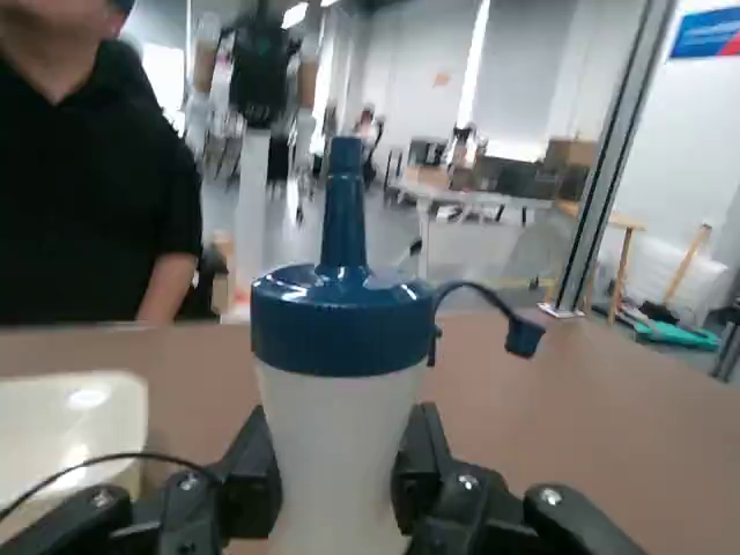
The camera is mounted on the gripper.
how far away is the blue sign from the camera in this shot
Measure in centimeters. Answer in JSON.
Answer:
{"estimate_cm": 287.2}
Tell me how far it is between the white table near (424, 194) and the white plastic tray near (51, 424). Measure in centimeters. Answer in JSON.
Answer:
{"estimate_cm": 220.0}
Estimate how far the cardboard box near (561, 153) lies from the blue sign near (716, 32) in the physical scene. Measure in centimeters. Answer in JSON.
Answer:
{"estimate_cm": 131.6}
